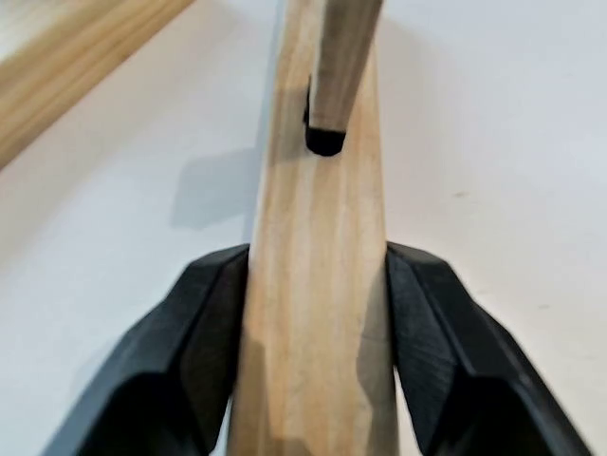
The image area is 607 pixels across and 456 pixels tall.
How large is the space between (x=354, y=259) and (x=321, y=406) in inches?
1.54

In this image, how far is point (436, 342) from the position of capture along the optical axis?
58 mm

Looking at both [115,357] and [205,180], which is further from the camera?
[205,180]

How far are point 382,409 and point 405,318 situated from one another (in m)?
0.023

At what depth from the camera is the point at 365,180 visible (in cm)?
9.5

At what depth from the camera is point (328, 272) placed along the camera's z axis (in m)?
0.083

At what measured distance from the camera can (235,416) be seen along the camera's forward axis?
68mm

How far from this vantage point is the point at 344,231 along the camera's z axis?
8.8 cm

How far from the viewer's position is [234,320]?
75 millimetres

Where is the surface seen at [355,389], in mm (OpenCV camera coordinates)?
(12, 37, 72)

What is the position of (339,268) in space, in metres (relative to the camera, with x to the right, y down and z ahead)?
(0.009, 0.008, 0.084)

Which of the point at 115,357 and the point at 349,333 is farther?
the point at 349,333

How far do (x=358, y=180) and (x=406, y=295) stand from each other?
42 mm

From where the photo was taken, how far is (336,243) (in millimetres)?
87

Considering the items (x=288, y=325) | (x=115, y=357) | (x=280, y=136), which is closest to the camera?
(x=115, y=357)

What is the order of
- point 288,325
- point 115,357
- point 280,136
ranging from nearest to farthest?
1. point 115,357
2. point 288,325
3. point 280,136

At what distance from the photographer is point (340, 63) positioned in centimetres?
6.4

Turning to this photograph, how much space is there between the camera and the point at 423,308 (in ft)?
0.206

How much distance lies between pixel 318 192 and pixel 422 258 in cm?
3.8

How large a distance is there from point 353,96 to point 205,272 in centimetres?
5.9

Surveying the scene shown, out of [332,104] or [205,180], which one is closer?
[332,104]

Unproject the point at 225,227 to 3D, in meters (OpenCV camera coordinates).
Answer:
(-0.032, -0.006, 0.111)
